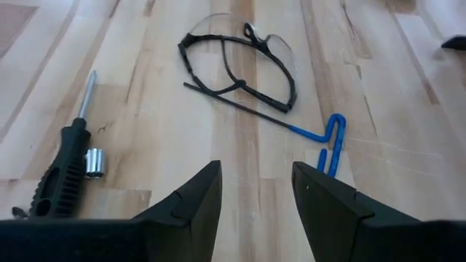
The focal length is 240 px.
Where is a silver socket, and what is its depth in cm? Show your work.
Location: (95, 161)
Edges: (95, 148), (95, 177)
Size in pixels = 177 - 148 = 29 px
Actual size: about 2.4 cm
Distance = focal length * actual size / size in pixels = 240 * 2.4 / 29 = 19.9 cm
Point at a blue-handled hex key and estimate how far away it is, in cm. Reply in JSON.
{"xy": [328, 138], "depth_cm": 23.2}
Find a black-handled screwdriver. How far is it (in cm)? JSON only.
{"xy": [54, 175], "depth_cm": 17.0}
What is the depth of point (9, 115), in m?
0.21
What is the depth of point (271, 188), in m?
0.20
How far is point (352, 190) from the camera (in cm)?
7.5
